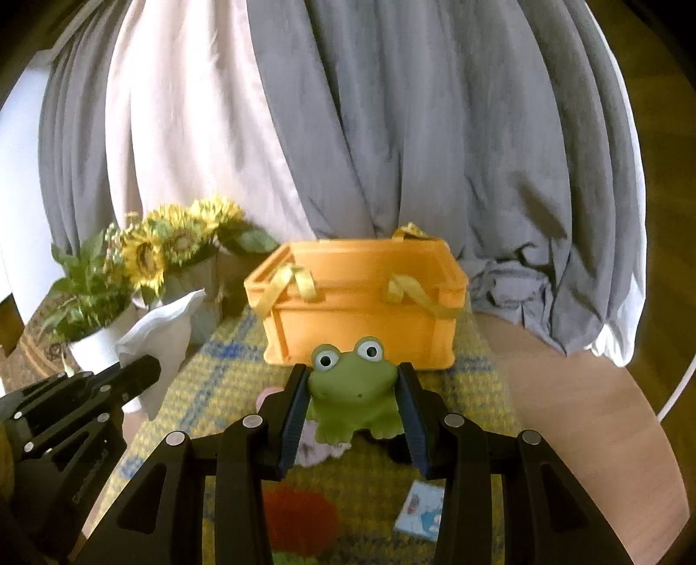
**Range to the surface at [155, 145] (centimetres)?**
38.2

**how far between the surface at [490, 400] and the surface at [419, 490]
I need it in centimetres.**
17.5

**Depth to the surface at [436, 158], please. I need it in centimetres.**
37.8

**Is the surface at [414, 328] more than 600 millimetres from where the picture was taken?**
no

